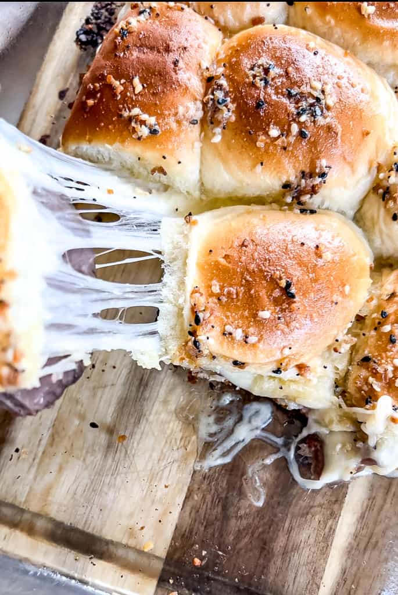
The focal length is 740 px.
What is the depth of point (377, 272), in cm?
25.0
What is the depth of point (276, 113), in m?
0.230
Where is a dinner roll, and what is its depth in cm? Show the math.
Location: (264, 298)
Edges: (165, 270), (351, 320)
Apparent size = sqrt((351 - 165)^2 + (320 - 270)^2) = 193 px
Actual size: about 6.0 cm
Distance from the camera = focal length * actual size / apparent size = 740 * 6.0 / 193 = 23.0 cm
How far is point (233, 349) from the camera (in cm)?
22.7
